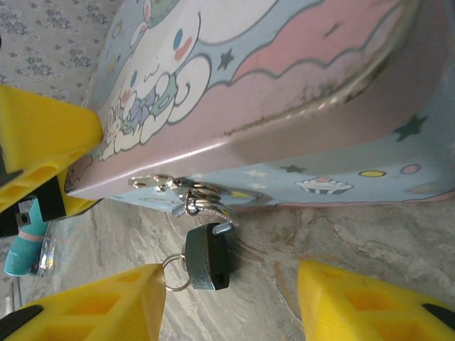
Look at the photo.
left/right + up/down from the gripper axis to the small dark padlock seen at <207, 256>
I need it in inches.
left: 0.4 in; down: 0.9 in
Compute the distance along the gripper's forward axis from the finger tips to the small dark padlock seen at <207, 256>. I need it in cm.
around 3.3 cm
